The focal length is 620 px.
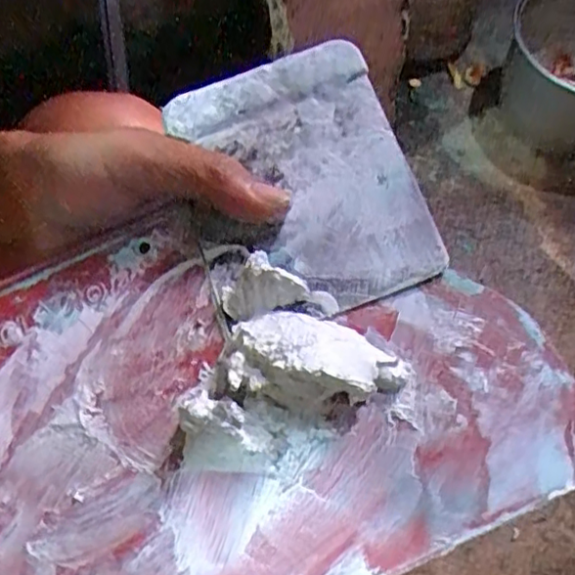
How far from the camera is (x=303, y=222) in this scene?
0.696 feet

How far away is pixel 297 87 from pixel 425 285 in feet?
0.294

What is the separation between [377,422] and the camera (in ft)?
0.616

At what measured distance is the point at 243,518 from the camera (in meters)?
0.184

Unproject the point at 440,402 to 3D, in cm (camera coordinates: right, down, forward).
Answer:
(4.7, 3.5, 18.7)

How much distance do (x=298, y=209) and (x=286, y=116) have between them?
0.041 meters

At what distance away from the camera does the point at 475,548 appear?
642mm

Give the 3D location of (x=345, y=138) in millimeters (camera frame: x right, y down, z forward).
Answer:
(21, -54, 221)

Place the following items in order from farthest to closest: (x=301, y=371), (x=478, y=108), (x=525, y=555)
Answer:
(x=478, y=108)
(x=525, y=555)
(x=301, y=371)

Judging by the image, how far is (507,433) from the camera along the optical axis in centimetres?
18.2

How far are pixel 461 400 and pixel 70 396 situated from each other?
0.127m

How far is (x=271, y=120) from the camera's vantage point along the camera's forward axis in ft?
0.755

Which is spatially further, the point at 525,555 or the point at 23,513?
the point at 525,555

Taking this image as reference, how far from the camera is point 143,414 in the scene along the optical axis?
200mm

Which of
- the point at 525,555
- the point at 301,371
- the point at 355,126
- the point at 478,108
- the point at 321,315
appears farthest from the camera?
the point at 478,108

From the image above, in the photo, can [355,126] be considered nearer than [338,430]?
No

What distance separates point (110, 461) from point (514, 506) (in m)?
0.123

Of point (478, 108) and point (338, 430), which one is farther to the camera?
point (478, 108)

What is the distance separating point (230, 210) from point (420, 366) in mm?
81

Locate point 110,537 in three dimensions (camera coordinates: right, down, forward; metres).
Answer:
(-0.054, 0.077, 0.189)

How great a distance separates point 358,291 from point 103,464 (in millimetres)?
99

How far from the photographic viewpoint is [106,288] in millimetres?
219

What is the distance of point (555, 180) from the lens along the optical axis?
0.818m
